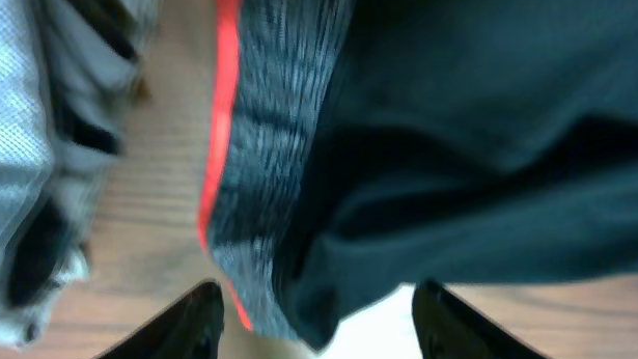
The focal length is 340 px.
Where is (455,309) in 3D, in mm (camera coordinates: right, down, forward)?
(30, 28, 72)

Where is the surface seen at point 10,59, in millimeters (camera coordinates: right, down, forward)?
(-88, -34, 95)

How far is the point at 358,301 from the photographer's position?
20.6cm

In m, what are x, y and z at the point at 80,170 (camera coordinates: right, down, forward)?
(-0.088, -0.003, 0.124)

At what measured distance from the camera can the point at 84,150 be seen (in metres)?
0.12

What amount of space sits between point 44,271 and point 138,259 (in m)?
0.07

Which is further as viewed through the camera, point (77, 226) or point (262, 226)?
point (262, 226)

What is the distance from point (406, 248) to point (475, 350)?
12.8 cm

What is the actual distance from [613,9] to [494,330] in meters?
0.15

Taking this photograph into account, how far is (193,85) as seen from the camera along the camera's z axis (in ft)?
0.48

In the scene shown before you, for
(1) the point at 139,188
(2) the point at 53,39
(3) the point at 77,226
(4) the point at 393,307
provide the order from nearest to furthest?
(2) the point at 53,39
(3) the point at 77,226
(1) the point at 139,188
(4) the point at 393,307

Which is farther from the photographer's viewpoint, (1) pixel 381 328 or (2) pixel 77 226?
(1) pixel 381 328

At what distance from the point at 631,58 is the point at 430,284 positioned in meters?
0.15

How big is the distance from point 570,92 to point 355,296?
0.15 metres

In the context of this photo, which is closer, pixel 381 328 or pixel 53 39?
pixel 53 39

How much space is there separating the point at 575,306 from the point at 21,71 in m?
0.30

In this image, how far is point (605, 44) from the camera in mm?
145

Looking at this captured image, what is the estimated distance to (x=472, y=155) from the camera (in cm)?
17.1

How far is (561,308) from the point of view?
217 mm

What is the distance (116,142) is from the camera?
0.13 metres

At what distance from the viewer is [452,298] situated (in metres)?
0.08

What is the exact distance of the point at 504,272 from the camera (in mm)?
202

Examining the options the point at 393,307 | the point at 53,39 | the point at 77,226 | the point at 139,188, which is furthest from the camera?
the point at 393,307
